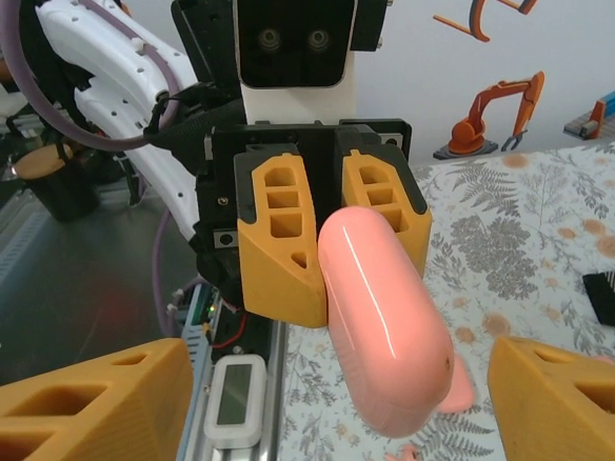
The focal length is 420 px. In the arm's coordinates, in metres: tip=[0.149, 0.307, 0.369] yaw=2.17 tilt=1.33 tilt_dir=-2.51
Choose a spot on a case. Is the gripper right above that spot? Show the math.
Case: at (384, 324)
Going straight down, the gripper lands at: (346, 382)
Offset right in the image ≈ 0.010 m
Offset up in the image ≈ 0.006 m
Image right, in the arm's axes = (cos(yaw), sin(yaw)) = (cos(2.17), sin(2.17)) = (-0.564, 0.826)
Image up, in the arm's axes = (-sin(yaw), cos(yaw)) = (-0.826, -0.564)
Move = offset right * image right + offset up * image up = 0.010 * (-0.564, 0.826) + 0.006 * (-0.826, -0.564) = (-0.011, 0.005) m
Target = tip + move = (0.149, 0.307) + (-0.011, 0.005) = (0.138, 0.312) m
Distance to move = sqrt((-0.011)^2 + 0.005^2) = 0.012 m
Lined up (within 0.02 m)? 0.012 < 0.02, so yes
